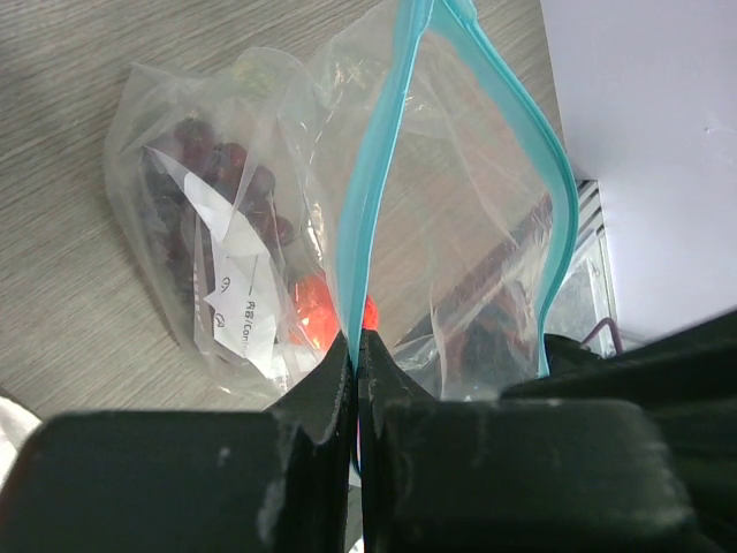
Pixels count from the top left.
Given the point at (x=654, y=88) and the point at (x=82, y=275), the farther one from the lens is the point at (x=654, y=88).
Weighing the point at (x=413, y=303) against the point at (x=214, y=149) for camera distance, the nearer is the point at (x=214, y=149).
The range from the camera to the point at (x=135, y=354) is 29 cm.
